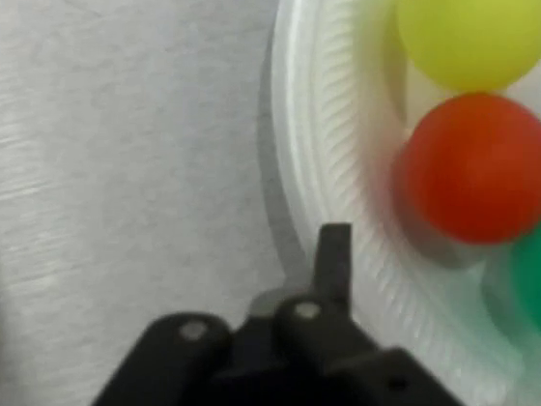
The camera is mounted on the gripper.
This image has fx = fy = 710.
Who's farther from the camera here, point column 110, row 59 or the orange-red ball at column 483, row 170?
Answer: point column 110, row 59
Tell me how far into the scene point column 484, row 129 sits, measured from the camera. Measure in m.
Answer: 0.160
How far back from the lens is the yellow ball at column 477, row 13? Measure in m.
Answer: 0.158
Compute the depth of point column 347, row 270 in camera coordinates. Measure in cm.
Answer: 13.8
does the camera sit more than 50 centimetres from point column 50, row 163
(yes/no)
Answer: No.
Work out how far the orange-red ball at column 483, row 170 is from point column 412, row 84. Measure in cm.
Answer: 4.3
